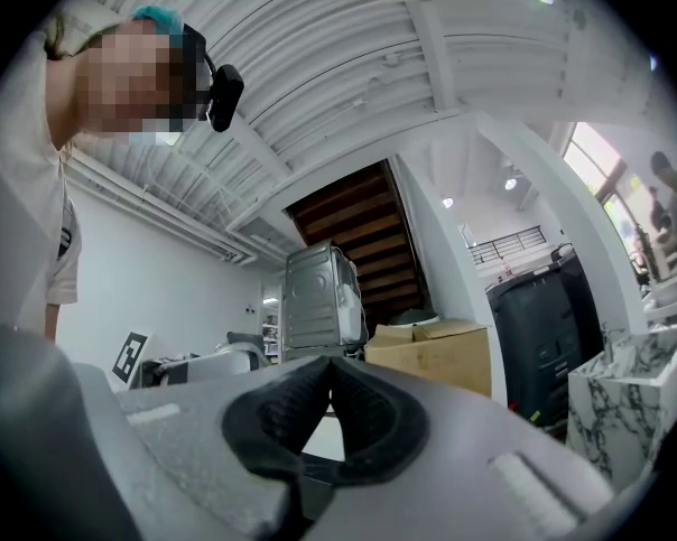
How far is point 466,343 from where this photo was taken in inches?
21.21

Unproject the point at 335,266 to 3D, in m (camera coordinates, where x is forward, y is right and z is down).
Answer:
(1.322, -0.022, -0.035)

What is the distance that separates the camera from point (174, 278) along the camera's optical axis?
1622 millimetres

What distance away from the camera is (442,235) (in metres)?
1.019

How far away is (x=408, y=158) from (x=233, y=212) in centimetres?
217.3

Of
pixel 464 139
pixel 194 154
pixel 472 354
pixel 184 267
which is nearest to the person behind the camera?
pixel 472 354

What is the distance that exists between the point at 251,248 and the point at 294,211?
3.111 feet

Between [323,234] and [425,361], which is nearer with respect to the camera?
[425,361]

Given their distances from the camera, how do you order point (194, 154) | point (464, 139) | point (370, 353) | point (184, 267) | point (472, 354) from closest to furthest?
point (472, 354) → point (370, 353) → point (194, 154) → point (184, 267) → point (464, 139)

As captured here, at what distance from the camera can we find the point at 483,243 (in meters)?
5.458

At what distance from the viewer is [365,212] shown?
74.79 inches

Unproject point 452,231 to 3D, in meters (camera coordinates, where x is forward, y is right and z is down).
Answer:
(0.933, 0.708, -0.245)

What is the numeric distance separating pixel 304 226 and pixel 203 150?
57.55 inches

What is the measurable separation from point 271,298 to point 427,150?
5.586m

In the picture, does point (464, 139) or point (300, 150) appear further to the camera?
point (464, 139)

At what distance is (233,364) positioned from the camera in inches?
3.70

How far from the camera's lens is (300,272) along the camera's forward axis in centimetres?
140.4

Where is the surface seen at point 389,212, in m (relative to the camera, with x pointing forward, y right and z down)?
(1.927, 0.611, -0.697)

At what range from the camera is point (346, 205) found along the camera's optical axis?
1.964 m

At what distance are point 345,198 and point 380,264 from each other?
3.272 ft

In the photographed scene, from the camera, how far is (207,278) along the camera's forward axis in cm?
205.3

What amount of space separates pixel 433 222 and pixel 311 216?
143.0cm

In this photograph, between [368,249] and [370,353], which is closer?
[370,353]
